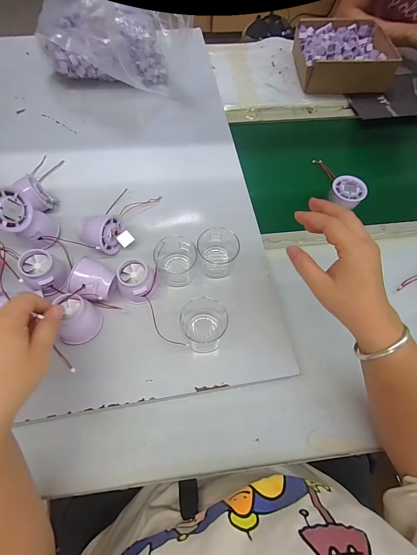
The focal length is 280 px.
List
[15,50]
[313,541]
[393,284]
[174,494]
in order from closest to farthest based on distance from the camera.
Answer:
[313,541] → [174,494] → [393,284] → [15,50]

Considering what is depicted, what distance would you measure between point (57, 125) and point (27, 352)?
51.1 centimetres

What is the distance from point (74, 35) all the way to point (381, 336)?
746 millimetres

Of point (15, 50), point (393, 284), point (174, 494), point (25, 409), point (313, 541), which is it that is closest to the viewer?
point (313, 541)

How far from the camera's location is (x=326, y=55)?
0.64m

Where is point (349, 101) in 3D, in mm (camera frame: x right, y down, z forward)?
(331, -413, 652)

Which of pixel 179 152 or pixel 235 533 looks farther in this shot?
pixel 179 152

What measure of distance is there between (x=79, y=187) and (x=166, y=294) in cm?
26.3

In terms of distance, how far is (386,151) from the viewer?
3.155ft

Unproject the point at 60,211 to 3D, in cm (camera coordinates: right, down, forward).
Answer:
(-24.8, -11.1, 46.4)

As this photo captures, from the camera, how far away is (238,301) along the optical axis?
421 millimetres

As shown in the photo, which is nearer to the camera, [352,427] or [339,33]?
[352,427]

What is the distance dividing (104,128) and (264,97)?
37.3 centimetres

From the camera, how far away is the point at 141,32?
571 millimetres

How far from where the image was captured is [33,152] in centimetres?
52.9

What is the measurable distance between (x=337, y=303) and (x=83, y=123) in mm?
592

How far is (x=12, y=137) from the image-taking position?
21.25 inches

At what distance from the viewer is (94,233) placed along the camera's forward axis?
1.279 feet

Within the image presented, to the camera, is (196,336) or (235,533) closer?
(235,533)

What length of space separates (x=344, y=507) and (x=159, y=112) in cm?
69.5

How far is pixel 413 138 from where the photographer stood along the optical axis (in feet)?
2.85

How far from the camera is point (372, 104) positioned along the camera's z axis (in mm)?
645

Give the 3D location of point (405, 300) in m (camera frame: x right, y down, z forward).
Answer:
(0.308, 0.036, 0.435)
